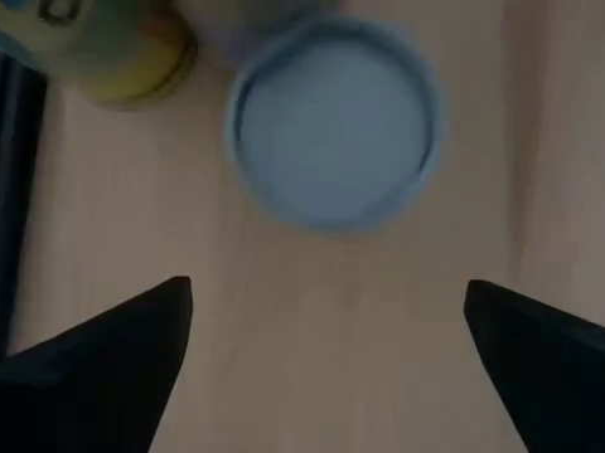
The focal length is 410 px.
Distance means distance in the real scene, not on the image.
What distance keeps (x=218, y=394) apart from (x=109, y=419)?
127 mm

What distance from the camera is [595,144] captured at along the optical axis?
0.215 meters

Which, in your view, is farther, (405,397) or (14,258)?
(14,258)

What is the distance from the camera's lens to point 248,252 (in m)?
0.185

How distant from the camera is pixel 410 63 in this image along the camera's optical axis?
0.417 ft

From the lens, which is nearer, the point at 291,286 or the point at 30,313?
the point at 291,286

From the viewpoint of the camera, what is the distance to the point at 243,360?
185 millimetres

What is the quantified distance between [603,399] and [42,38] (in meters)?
0.169

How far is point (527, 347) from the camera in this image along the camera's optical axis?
0.275ft

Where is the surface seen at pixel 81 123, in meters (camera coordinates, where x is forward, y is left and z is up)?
(0.196, 0.107, 0.050)

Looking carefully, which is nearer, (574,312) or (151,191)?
(151,191)

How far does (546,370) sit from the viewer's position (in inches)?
3.10

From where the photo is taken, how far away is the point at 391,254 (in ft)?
0.591

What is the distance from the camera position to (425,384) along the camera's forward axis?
178mm

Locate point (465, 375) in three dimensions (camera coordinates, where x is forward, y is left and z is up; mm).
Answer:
(177, -71, -65)

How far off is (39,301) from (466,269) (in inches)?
9.16

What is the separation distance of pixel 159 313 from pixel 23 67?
0.218 m
